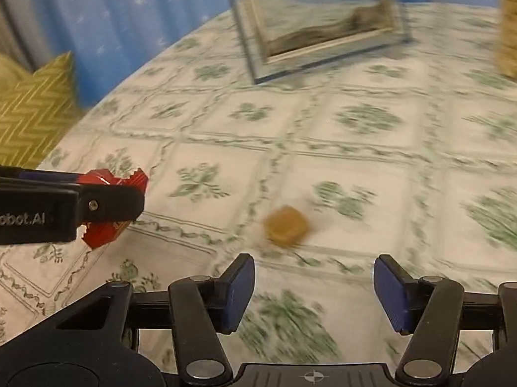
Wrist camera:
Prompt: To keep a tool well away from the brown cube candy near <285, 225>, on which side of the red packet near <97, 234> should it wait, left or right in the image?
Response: left

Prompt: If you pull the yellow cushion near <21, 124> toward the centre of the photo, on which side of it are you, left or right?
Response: right

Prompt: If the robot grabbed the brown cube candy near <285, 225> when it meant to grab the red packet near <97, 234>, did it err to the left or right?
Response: right

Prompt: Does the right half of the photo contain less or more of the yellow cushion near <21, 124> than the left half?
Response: less

